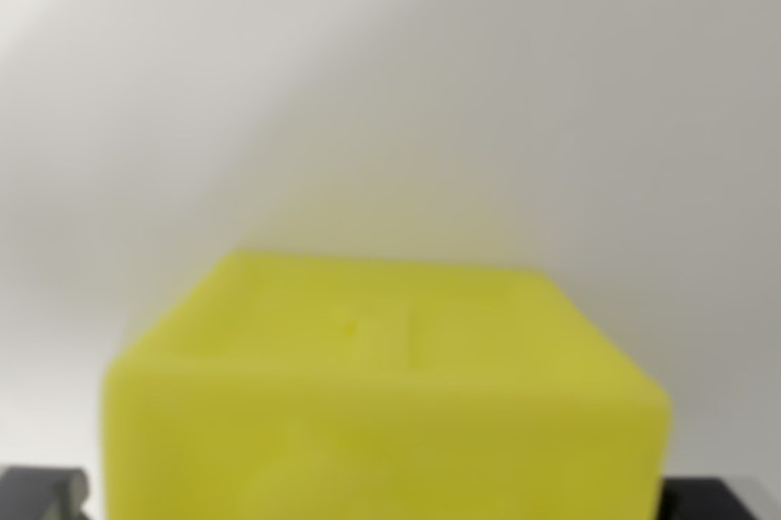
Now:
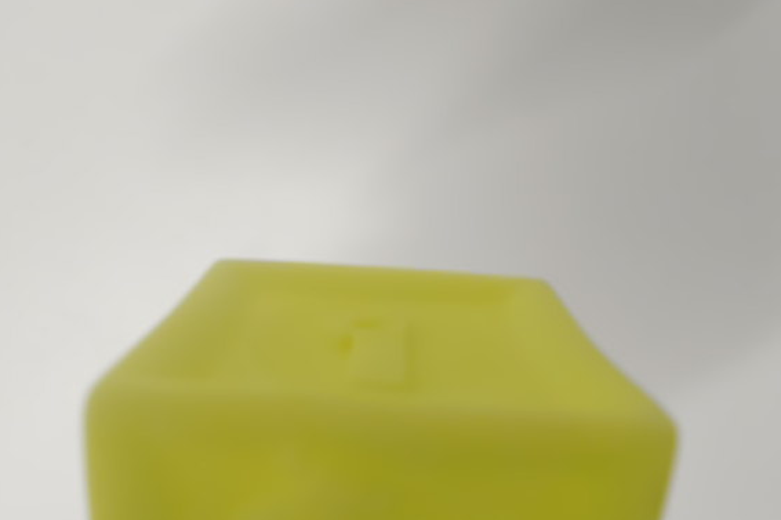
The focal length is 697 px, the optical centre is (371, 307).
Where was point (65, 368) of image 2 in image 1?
out of view
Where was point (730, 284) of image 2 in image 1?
out of view
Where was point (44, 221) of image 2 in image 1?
out of view
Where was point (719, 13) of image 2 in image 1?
out of view
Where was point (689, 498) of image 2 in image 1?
out of view
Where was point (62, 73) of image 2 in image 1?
out of view
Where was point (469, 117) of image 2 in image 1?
[604, 147]
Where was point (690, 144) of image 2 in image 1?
out of view
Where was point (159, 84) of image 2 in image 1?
out of view
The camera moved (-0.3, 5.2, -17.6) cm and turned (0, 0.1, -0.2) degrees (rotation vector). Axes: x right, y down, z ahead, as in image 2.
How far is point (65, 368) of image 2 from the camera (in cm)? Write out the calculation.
Match in image 1: out of view, so can't triangulate
Depth ≈ 32.3 cm
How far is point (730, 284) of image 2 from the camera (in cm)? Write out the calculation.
Match in image 1: out of view, so can't triangulate
Depth ≈ 30.6 cm
